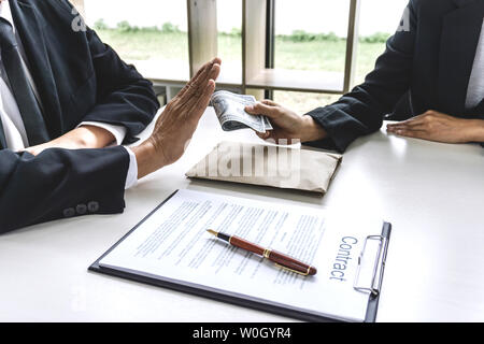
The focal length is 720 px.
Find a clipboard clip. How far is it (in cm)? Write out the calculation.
Position in the image: (375, 268)
Edge pixels: (367, 291), (380, 235)
Span in pixels = √((380 − 367)² + (291 − 235)²) = 57 px
Physical span ≈ 6.5 cm
Distance = focal length × physical span ÷ span in pixels = 720 × 6.5 ÷ 57 = 82.1 cm
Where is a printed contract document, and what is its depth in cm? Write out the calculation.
Position in the image: (244, 270)
Edge pixels: (124, 238), (371, 266)
Span in pixels = √((371 − 124)² + (266 − 238)²) = 249 px
Physical span ≈ 29.6 cm
Distance = focal length × physical span ÷ span in pixels = 720 × 29.6 ÷ 249 = 85.6 cm
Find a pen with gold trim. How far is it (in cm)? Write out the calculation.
Position in the image: (268, 254)
Edge pixels: (207, 230), (315, 273)
Span in pixels = √((315 − 207)² + (273 − 230)²) = 116 px
Physical span ≈ 13.4 cm
Distance = focal length × physical span ÷ span in pixels = 720 × 13.4 ÷ 116 = 83.2 cm
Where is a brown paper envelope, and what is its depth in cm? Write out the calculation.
Position in the image: (268, 167)
Edge pixels: (193, 167), (336, 170)
Span in pixels = √((336 − 193)² + (170 − 167)²) = 143 px
Physical span ≈ 21.2 cm
Distance = focal length × physical span ÷ span in pixels = 720 × 21.2 ÷ 143 = 106.7 cm
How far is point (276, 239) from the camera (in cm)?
87.7
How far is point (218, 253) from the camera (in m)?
0.849
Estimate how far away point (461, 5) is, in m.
1.250
